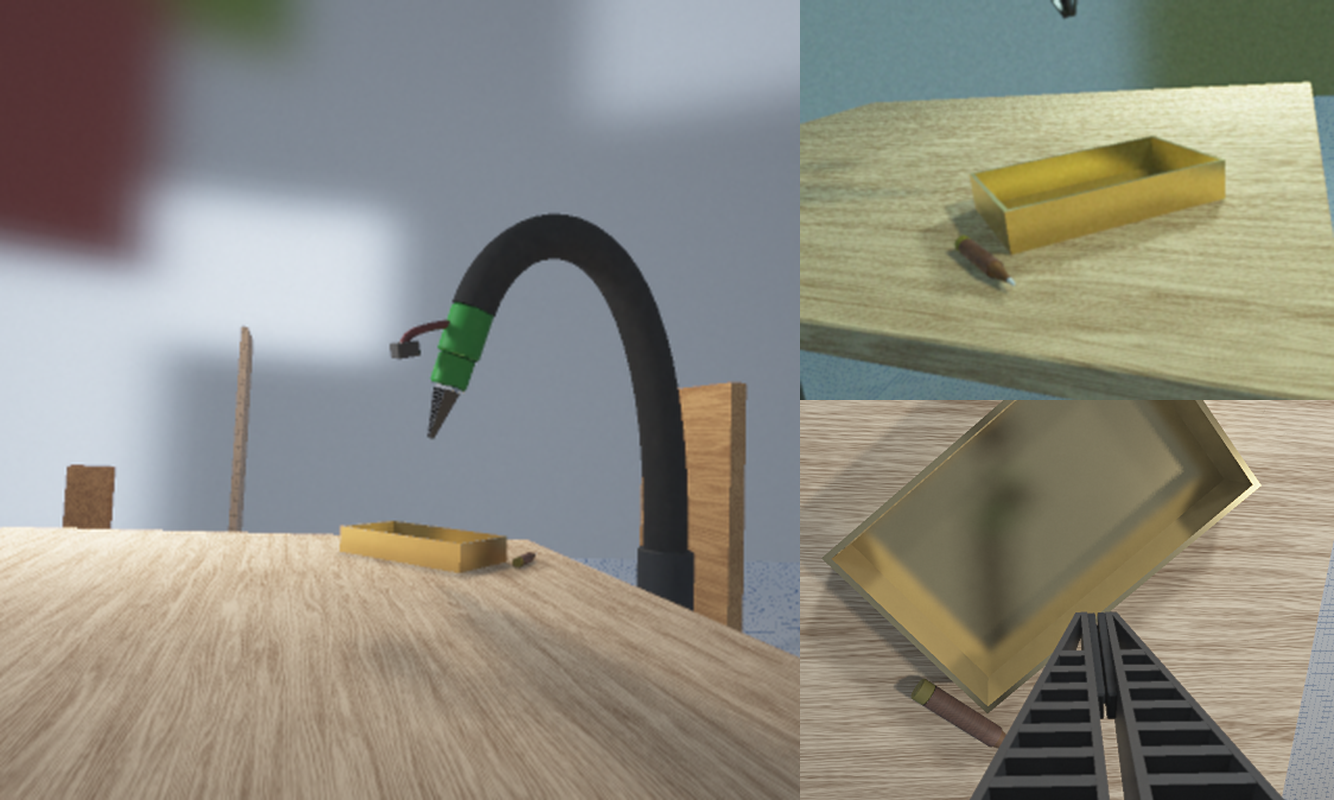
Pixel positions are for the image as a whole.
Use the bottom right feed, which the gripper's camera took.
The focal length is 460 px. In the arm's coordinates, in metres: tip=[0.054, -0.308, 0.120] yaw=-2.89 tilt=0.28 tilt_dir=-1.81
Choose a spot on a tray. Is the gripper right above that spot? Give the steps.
Tray: at (1048, 508)
Where the gripper would land: (1036, 515)
Gap right in the picture ≈ 0.008 m
Gap up in the picture ≈ 0.004 m
Picture right, in the arm's axes = (cos(yaw), sin(yaw)) = (cos(-2.89), sin(-2.89)) = (-0.969, -0.249)
Picture up, in the arm's axes = (-sin(yaw), cos(yaw)) = (0.249, -0.969)
Move = gap right × picture right + gap up × picture up = 0.008 × (-0.969, -0.249) + 0.004 × (0.249, -0.969) = (-0.007, -0.006) m
New position = tip + move = (0.054, -0.308) + (-0.007, -0.006) = (0.047, -0.314) m
Distance to move = √((-0.007)² + (-0.006)²) = 0.009 m
Lined up (within 0.02 m)? 0.009 < 0.02, so yes
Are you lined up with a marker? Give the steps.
Marker: at (958, 713)
Where the gripper would land: (1036, 515)
Gap right in the picture ≈ -0.059 m
Gap up in the picture ≈ -0.137 m
Picture right, in the arm's axes = (cos(yaw), sin(yaw)) = (cos(-2.89), sin(-2.89)) = (-0.969, -0.249)
Picture up, in the arm's axes = (-sin(yaw), cos(yaw)) = (0.249, -0.969)
Move = gap right × picture right + gap up × picture up = -0.059 × (-0.969, -0.249) + (-0.137) × (0.249, -0.969) = (0.023, 0.147) m
New position = tip + move = (0.054, -0.308) + (0.023, 0.147) = (0.077, -0.161) m
Distance to move = √(0.023² + 0.147²) = 0.149 m
Lined up (within 0.02 m)? 0.149 ≥ 0.02, so no
